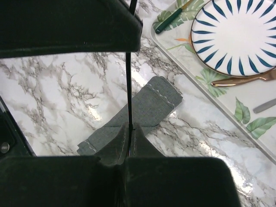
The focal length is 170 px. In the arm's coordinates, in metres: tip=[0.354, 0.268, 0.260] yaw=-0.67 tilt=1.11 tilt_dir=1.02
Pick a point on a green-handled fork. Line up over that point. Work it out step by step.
Green-handled fork: at (170, 19)
Spot straight below the gripper: (161, 136)
Error right in the picture ~ 0.036 m
Error up in the picture ~ 0.277 m
Picture right, in the arm's axes = (cos(yaw), sin(yaw)) = (cos(-0.67), sin(-0.67)) = (0.784, -0.621)
Picture up, in the arm's axes = (-sin(yaw), cos(yaw)) = (0.621, 0.784)
Move = error right * picture right + error up * picture up = 0.036 * (0.784, -0.621) + 0.277 * (0.621, 0.784) = (0.200, 0.195) m
Target = tip + move = (0.354, 0.268) + (0.200, 0.195) = (0.554, 0.463) m
Length of the move = sqrt(0.200**2 + 0.195**2) = 0.279 m
Lined up before the move (within 0.02 m)? 0.279 >= 0.02, so no
